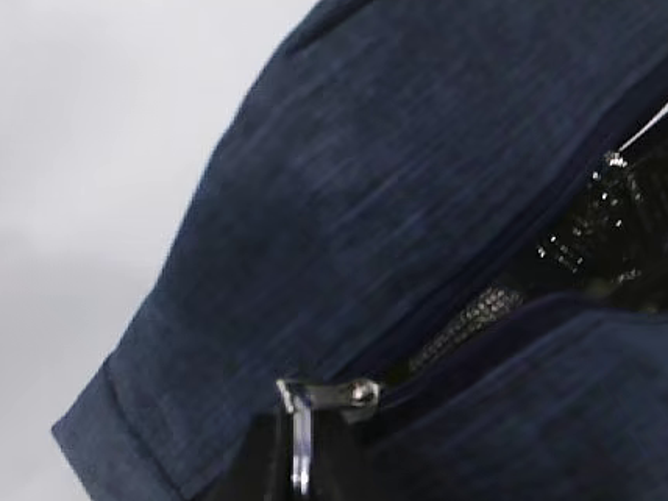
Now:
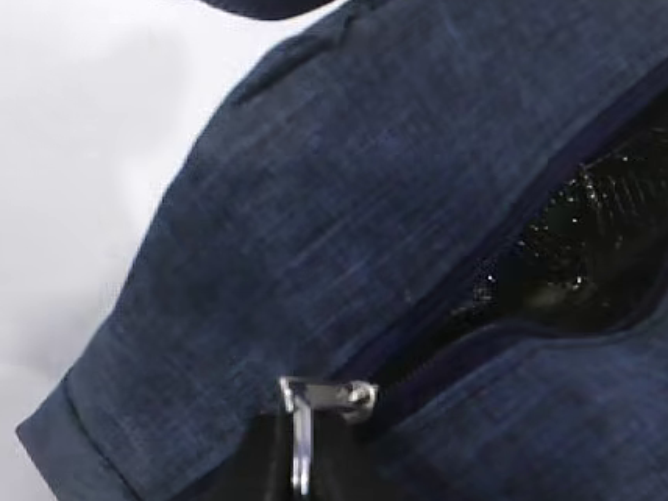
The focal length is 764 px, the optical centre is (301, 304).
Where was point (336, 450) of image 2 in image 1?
on the gripper
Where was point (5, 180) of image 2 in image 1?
[43, 170]
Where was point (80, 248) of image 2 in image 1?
[117, 239]
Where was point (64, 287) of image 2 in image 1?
[101, 278]
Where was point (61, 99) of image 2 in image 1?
[99, 91]
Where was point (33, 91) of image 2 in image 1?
[72, 83]
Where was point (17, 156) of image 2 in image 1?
[55, 147]
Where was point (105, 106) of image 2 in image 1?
[143, 99]
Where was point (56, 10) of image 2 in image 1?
[96, 5]
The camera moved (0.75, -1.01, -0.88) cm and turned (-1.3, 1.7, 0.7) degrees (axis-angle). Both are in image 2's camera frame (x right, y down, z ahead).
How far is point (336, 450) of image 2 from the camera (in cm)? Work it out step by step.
In image 1: it moves with the camera, so can't triangulate
Estimated depth ≈ 10.2 cm
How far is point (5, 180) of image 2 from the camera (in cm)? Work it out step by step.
In image 1: (43, 170)
Lens distortion: small
Without the rotation = (43, 170) rotated by (1.3, -1.7, -0.7) degrees = (15, 154)
Disparity in y = 154 − 180 = -26 px
Pixels from centre = 154 − 304 = -150 px
Depth = (focal length × move down − pixels from centre × move ahead) ÷ disparity = (764 × (-1.01) − (-150) × (-0.88)) ÷ (-26) = (-771.64 − 132) ÷ (-26) = -903.64 ÷ (-26) = 34.8 cm
